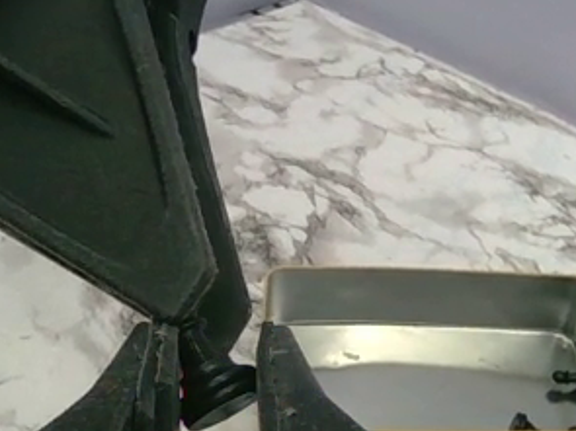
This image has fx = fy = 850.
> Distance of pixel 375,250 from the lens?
590 mm from the camera.
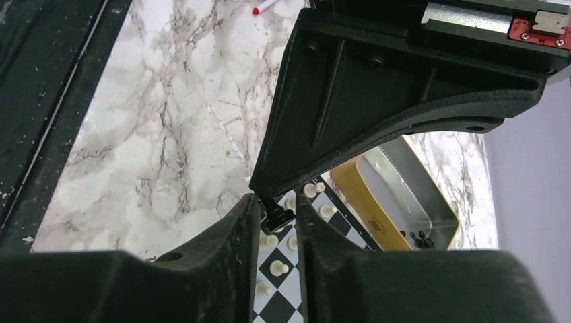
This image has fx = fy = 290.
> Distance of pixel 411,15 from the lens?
115 mm from the camera.
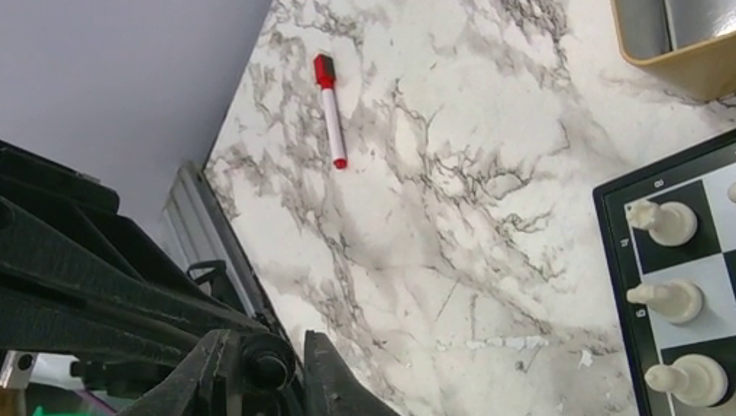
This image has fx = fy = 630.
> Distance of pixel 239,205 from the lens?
625 mm from the camera.
